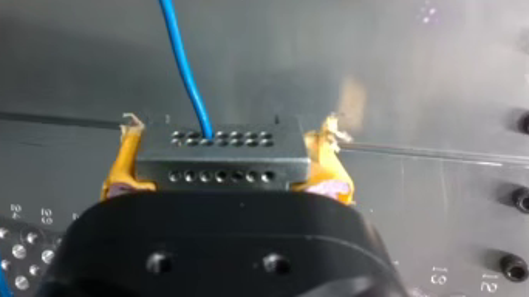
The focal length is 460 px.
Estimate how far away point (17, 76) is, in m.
0.24
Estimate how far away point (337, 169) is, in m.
0.12
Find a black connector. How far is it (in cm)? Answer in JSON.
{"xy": [528, 200], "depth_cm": 18.7}
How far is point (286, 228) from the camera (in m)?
0.08
